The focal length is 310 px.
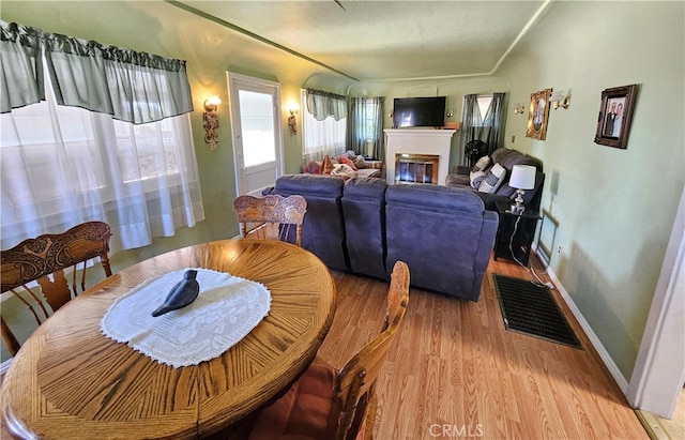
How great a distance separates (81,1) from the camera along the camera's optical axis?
2.06m

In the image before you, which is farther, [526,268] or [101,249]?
[526,268]

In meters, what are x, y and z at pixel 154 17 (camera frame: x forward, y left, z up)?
(2.51, 1.53, 1.65)

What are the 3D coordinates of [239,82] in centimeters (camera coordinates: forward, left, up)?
(376, 126, 167)

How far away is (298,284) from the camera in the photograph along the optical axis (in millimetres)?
1293

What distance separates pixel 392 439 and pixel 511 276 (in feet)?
6.78

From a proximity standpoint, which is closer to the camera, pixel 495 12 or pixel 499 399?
pixel 499 399

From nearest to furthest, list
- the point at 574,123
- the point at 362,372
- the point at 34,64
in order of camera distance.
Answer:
the point at 362,372, the point at 34,64, the point at 574,123

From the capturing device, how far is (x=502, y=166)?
426 cm

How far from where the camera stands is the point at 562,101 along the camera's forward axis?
9.93 ft

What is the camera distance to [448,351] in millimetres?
2006

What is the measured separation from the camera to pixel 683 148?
4.69 feet

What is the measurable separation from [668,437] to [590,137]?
197 cm

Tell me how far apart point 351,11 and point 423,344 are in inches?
110

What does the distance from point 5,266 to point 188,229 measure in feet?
6.66

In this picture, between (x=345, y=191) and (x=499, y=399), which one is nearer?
(x=499, y=399)

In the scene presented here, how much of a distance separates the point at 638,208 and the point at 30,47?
359cm

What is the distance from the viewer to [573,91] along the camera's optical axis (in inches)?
112

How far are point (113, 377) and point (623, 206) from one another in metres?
2.59

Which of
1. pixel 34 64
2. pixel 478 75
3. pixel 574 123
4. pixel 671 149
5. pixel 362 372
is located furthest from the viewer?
pixel 478 75

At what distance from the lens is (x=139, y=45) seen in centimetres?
252

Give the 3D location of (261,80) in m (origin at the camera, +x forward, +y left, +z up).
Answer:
(4.18, 1.10, 1.89)

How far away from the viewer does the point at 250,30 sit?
3.17 meters
